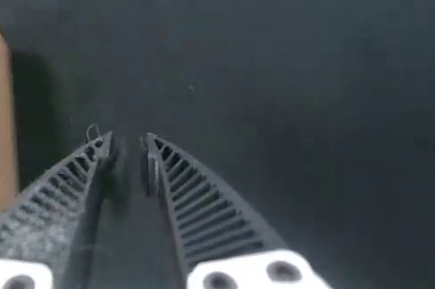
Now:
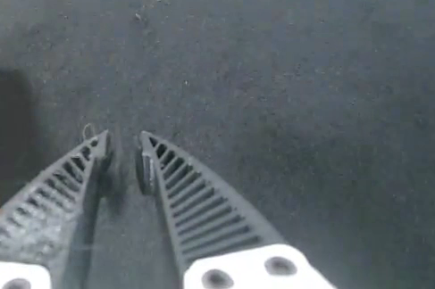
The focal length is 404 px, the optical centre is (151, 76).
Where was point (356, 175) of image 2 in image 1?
[324, 180]
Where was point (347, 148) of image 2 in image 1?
[320, 156]
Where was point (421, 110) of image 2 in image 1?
[386, 130]
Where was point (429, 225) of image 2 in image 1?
[377, 226]
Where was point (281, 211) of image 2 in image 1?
[260, 204]
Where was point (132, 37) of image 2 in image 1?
[146, 35]
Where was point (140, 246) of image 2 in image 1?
[141, 221]
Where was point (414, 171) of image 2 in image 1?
[372, 181]
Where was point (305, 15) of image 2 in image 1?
[301, 33]
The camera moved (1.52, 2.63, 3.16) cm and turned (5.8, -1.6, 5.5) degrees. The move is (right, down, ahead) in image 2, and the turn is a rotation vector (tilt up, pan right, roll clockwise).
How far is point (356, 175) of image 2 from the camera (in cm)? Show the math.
Match in image 1: (324, 180)
Lens distortion: small
Without the rotation = (324, 180) rotated by (-5.8, 1.6, -5.5) degrees = (355, 208)
Parallax in y = 208 - 175 = 33 px
Pixels from centre = 208 - 76 = 132 px
Depth = (focal length · move down - pixels from centre · move ahead) / parallax = (404 · 2.63 - 132 · 3.16) / 33 = (1062.52 - 417.12) / 33 = 645.4 / 33 = 19.6 cm
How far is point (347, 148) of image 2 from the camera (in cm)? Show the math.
Match in image 1: (320, 156)
Lens distortion: small
Without the rotation = (320, 156) rotated by (-5.8, 1.6, -5.5) degrees = (347, 183)
Parallax in y = 183 - 148 = 35 px
Pixels from centre = 183 - 76 = 107 px
Depth = (focal length · move down - pixels from centre · move ahead) / parallax = (404 · 2.63 - 107 · 3.16) / 35 = (1062.52 - 338.12) / 35 = 724.4 / 35 = 20.7 cm
